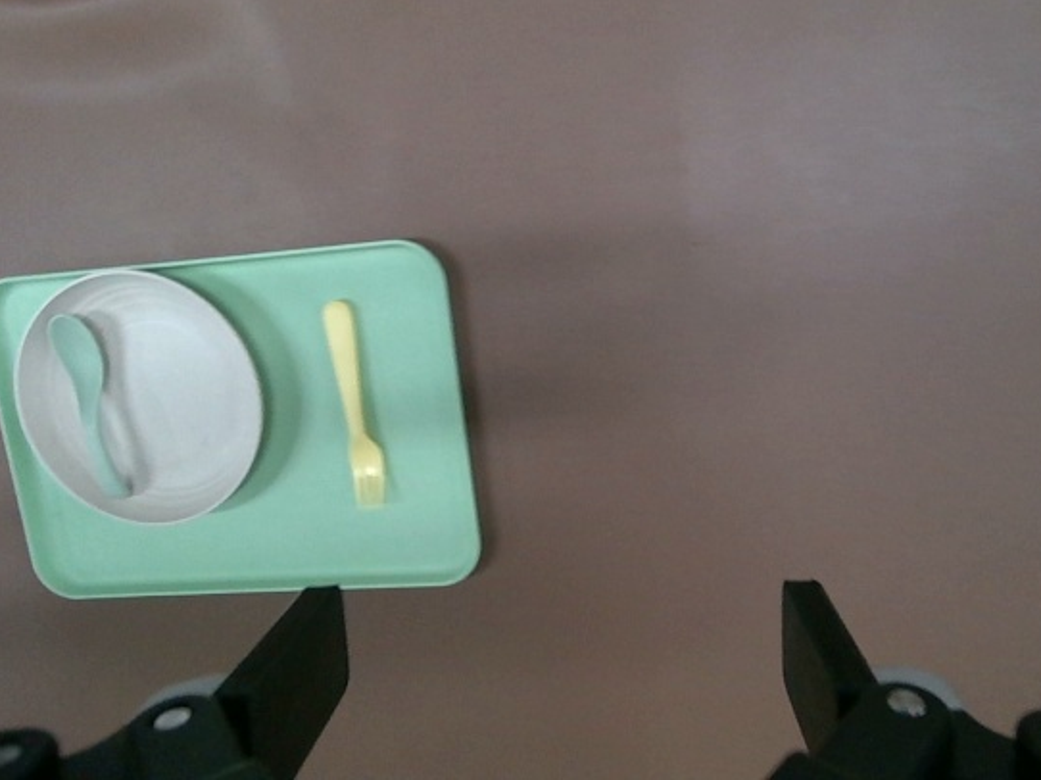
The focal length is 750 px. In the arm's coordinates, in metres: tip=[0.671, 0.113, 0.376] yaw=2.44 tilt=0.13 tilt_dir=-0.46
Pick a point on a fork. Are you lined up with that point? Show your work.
Fork: pixel (367, 462)
Spot straight below the gripper: (660, 329)
Error right in the picture ~ -0.222 m
Error up in the picture ~ -0.103 m
Picture right, in the arm's axes = (cos(yaw), sin(yaw)) = (cos(2.44), sin(2.44)) = (-0.764, 0.645)
Picture up, in the arm's axes = (-sin(yaw), cos(yaw)) = (-0.645, -0.764)
Move = error right * picture right + error up * picture up = -0.222 * (-0.764, 0.645) + (-0.103) * (-0.645, -0.764) = (0.236, -0.064) m
Goal = tip + move = (0.671, 0.113) + (0.236, -0.064) = (0.907, 0.049) m
Length of the move = sqrt(0.236**2 + (-0.064)**2) = 0.245 m
Lined up (within 0.02 m)? 0.245 >= 0.02, so no
